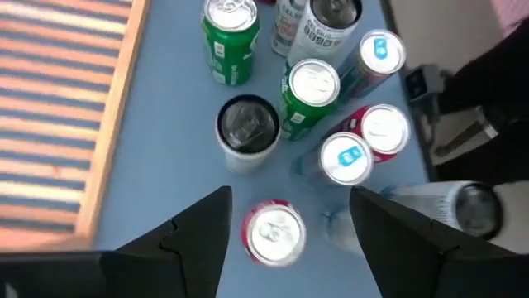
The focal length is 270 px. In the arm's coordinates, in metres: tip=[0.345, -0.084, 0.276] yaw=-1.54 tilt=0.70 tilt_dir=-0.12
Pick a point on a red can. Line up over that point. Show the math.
Red can: at (273, 233)
Spot straight below the gripper: (260, 225)
Error right in the image ≈ 0.011 m
Error up in the image ≈ -0.007 m
Image right, in the arm's axes = (cos(yaw), sin(yaw)) = (cos(-1.54), sin(-1.54)) = (0.031, -1.000)
Image up, in the arm's axes = (-sin(yaw), cos(yaw)) = (1.000, 0.031)
Move = error right * image right + error up * image up = 0.011 * (0.031, -1.000) + (-0.007) * (1.000, 0.031) = (-0.007, -0.011) m
Target = tip + move = (0.345, -0.084) + (-0.007, -0.011) = (0.338, -0.095) m
Length of the move = sqrt((-0.007)^2 + (-0.011)^2) = 0.013 m
Lined up to begin with (within 0.02 m)? 0.013 < 0.02, so yes
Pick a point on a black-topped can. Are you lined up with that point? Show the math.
Black-topped can: at (246, 132)
Spot straight below the gripper: (260, 225)
Error right in the image ≈ -0.016 m
Error up in the image ≈ 0.075 m
Image right, in the arm's axes = (cos(yaw), sin(yaw)) = (cos(-1.54), sin(-1.54)) = (0.031, -1.000)
Image up, in the arm's axes = (-sin(yaw), cos(yaw)) = (1.000, 0.031)
Move = error right * image right + error up * image up = -0.016 * (0.031, -1.000) + 0.075 * (1.000, 0.031) = (0.075, 0.018) m
Target = tip + move = (0.345, -0.084) + (0.075, 0.018) = (0.420, -0.066) m
Length of the move = sqrt(0.075^2 + 0.018^2) = 0.077 m
Lined up (within 0.02 m)? 0.077 >= 0.02, so no
